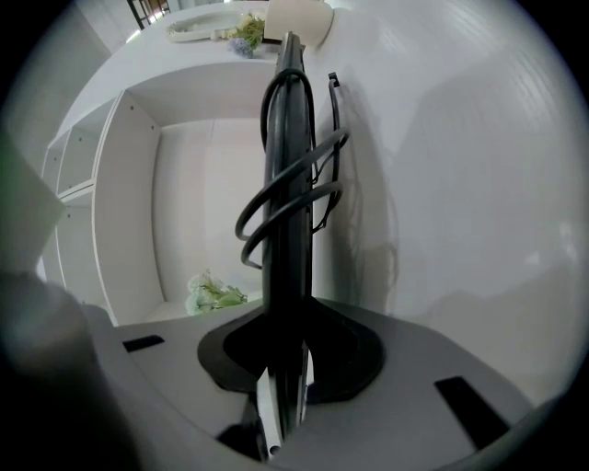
(1) Tell me how far into the scene the surface at (190,233) sits, measured from the camera.
A: 27.5 inches B: 46.0 inches C: 16.4 inches D: 77.1 inches
Solution: C
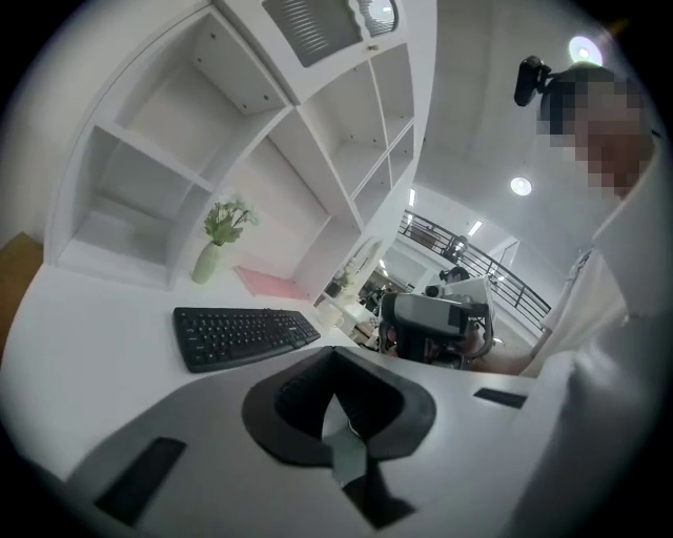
(2) Tell me how far into the scene the keyboard at pixel (245,334) sits, measured from the camera.
A: 19.5 inches B: 12.4 inches
Solution: B
